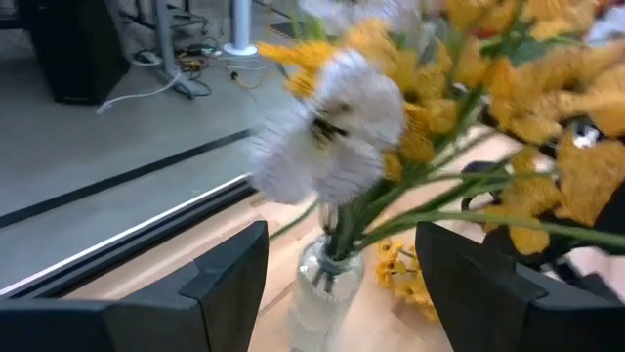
how much further does the gripper need to advance to be level with the vase
A rough figure will do. Projected onto the approach axis, the distance from the fingertips to the vase comes to 92 mm.
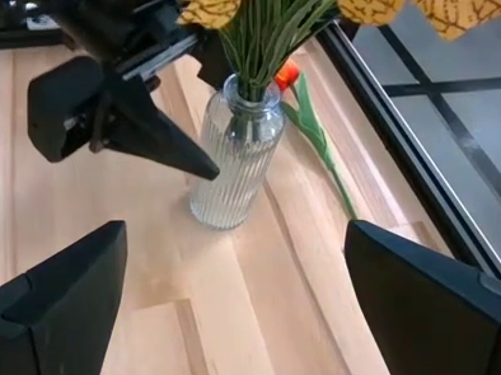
how much further does the gripper need to advance to be level with the black frame rail
A rough figure will do. Projected onto the approach axis, the distance from the fingertips to the black frame rail comes to 282 mm.
